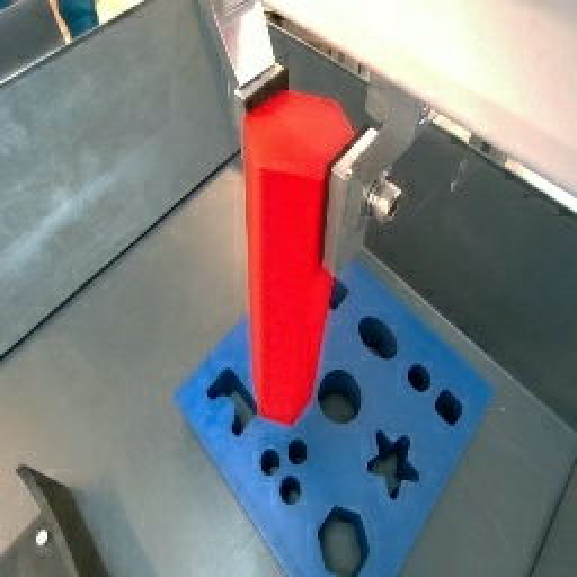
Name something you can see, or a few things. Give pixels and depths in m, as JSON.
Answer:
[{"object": "bar", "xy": [289, 273], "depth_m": 0.132}]

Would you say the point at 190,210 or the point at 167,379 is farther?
the point at 190,210

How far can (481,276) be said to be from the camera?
0.383 metres

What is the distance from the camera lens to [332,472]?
1.041 ft

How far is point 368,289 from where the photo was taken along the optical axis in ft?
1.305

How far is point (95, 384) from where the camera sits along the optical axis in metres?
0.416

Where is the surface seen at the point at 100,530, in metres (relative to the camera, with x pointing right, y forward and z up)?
(-0.182, 0.349, -0.183)

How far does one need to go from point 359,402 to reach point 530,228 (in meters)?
0.205

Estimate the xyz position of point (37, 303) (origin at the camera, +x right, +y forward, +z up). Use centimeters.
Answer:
(-31.7, 45.1, -1.4)

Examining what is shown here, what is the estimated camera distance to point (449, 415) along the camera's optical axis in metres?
0.355

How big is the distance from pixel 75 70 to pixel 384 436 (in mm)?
500

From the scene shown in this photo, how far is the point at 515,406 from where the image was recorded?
384 mm

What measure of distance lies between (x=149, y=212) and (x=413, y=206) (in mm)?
363

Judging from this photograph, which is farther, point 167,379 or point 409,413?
point 167,379

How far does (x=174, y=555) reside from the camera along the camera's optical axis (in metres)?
0.337

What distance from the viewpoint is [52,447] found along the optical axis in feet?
1.269

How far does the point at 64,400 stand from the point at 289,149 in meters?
0.416
